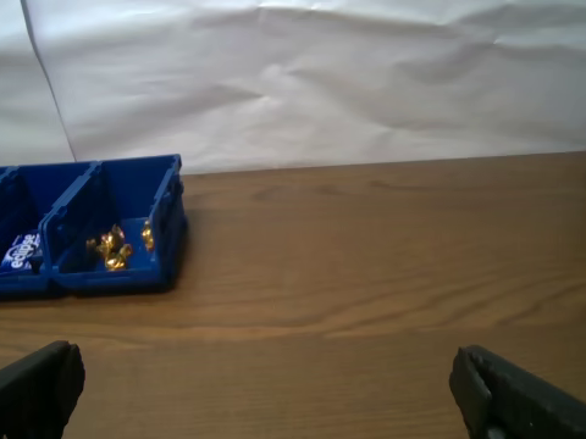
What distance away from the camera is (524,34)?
0.559 m

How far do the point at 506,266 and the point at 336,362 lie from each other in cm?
21.2

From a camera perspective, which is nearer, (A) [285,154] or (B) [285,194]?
(B) [285,194]

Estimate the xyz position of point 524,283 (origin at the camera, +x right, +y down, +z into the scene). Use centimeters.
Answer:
(21.3, 5.9, 37.9)

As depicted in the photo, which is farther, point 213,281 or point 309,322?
point 213,281

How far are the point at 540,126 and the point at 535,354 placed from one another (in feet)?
1.474

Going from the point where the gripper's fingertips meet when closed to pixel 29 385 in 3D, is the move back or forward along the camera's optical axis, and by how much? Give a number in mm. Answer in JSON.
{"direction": "back", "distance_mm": 25}

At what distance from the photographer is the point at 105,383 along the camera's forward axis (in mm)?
288

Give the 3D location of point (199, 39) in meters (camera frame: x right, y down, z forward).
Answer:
(-0.123, -0.237, 0.520)

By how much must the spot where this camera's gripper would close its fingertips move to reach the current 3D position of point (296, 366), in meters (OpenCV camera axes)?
(0.008, 0.080, 0.203)

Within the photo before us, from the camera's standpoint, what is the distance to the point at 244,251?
43.4 centimetres

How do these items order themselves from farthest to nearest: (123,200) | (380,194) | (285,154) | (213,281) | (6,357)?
(285,154) > (380,194) > (123,200) > (213,281) > (6,357)

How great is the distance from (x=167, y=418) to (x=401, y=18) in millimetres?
533

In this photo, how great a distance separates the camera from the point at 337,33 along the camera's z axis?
53.6 centimetres

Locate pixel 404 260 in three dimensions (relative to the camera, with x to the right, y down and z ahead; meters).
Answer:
(0.113, 0.042, 0.415)

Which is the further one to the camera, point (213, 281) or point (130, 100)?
point (130, 100)

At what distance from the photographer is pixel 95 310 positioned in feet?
1.169

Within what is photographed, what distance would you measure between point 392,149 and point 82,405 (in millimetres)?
527

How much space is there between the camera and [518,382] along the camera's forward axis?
7.9cm

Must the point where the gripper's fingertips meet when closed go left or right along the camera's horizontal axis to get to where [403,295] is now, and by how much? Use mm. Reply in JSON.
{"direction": "right", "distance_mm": 105}

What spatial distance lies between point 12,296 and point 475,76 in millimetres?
637

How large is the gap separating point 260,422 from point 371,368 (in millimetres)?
91

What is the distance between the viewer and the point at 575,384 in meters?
0.286

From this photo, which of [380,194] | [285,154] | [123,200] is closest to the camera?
[123,200]

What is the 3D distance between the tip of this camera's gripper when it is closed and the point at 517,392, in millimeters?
53

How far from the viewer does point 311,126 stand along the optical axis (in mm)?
597

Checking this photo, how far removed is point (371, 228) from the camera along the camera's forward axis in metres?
0.471
